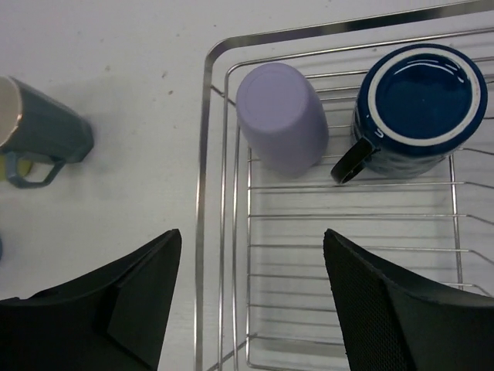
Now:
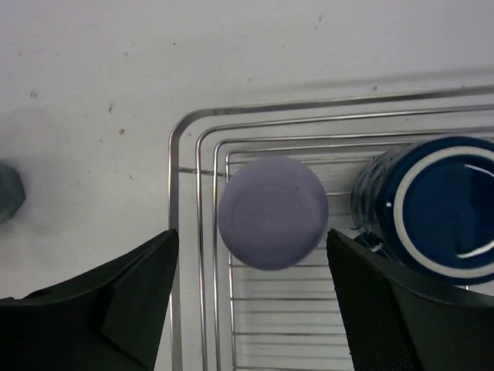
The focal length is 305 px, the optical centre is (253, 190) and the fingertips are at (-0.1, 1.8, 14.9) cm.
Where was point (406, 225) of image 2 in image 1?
[381, 116]
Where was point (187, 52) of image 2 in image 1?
[225, 31]
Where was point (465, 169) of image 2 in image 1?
[418, 67]
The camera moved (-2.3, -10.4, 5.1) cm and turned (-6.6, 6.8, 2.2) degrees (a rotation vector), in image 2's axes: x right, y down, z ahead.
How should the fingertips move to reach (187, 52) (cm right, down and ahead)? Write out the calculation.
In image 1: (225, 31)
Lens distortion: small
Corrected for the turn = (225, 31) rotated by (6.6, -6.8, -2.2) degrees = (177, -19)
Disparity in y = -19 - 52 = -71 px
Pixels from centre = -19 - 190 = -209 px
Depth = (focal length * move down - pixels from centre * move ahead) / disparity = (305 * (-10.4) - (-209) * 5.1) / (-71) = (-3172 - (-1065.9)) / (-71) = -2106.1 / (-71) = 29.7 cm
Right of the camera = (x - centre x) * depth / focal length = (187 - 253) * 29.7 / 305 = -6.4 cm
Down from the camera = (y - centre y) * depth / focal length = (52 - 190) * 29.7 / 305 = -13.4 cm
From the fingertips = (right, down, depth) - fingertips = (-6.4, -13.4, 29.7) - (-0.1, 1.8, 14.9) = (-6.3, -15.2, 14.8) cm
Between the fingers? no
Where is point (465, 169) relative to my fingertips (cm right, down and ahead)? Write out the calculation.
In image 1: (418, 67)
Lens distortion: small
Corrected for the turn = (418, 67) rotated by (6.6, -6.8, -2.2) degrees = (376, 27)
Disparity in y = 27 - 169 = -142 px
Pixels from centre = 27 - 190 = -163 px
Depth = (focal length * move down - pixels from centre * move ahead) / disparity = (305 * (-10.4) - (-163) * 5.1) / (-142) = (-3172 - (-831.3)) / (-142) = -2340.7 / (-142) = 16.5 cm
Right of the camera: about 11.7 cm
Down from the camera: about -1.1 cm
From the fingertips = (right, down, depth) - fingertips = (11.7, -1.1, 16.5) - (-0.1, 1.8, 14.9) = (11.8, -2.9, 1.6) cm
Between the fingers? no
